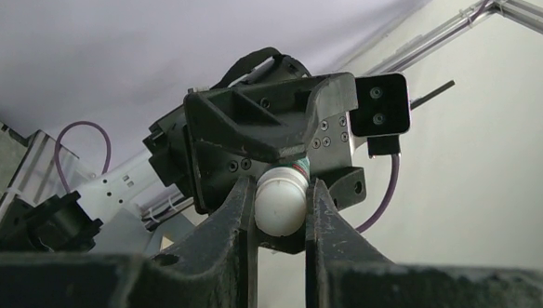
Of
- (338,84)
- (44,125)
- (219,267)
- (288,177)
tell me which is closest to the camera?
(219,267)

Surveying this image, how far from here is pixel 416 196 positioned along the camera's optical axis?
55.74 inches

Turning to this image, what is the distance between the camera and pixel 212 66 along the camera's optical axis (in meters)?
0.814

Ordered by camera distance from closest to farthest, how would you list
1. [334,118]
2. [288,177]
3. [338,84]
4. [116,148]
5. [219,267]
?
[219,267] < [288,177] < [338,84] < [334,118] < [116,148]

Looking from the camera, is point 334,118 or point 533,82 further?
point 533,82

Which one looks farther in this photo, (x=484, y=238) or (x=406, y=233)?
(x=484, y=238)

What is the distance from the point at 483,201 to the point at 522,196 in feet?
0.586

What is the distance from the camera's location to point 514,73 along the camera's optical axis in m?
1.145

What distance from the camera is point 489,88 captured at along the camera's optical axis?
116.4 cm

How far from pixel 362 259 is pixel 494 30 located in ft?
3.885

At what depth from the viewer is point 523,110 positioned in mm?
1246

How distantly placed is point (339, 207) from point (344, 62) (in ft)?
2.331

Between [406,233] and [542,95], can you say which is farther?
[406,233]

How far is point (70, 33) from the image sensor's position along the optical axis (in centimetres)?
72.3

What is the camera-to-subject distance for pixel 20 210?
673mm

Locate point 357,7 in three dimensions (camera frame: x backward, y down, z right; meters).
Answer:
(-0.815, -0.306, 0.181)

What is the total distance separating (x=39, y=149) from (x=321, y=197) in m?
0.802

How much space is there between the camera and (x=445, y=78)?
43.30 inches

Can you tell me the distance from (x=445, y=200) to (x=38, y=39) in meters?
1.342

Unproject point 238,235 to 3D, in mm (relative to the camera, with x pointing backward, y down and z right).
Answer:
(-94, 19, -7)

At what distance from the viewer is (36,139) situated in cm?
79.6

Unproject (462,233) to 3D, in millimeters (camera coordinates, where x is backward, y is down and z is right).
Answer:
(-1601, 326, 787)
